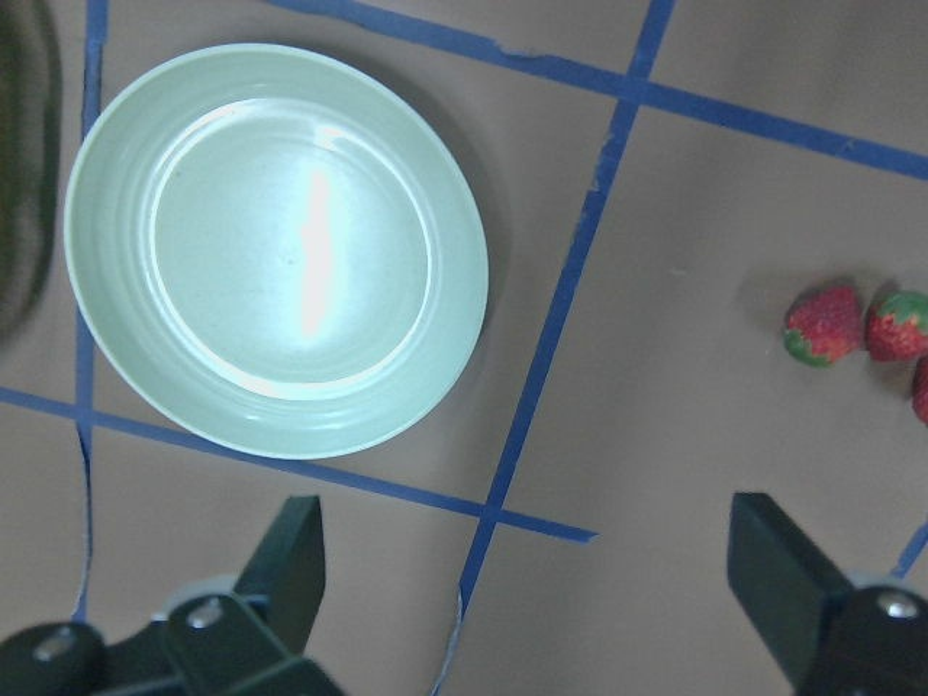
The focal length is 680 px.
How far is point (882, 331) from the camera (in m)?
0.314
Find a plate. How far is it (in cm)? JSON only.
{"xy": [276, 245], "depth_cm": 33.0}
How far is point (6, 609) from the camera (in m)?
0.450
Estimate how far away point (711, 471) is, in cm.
37.4
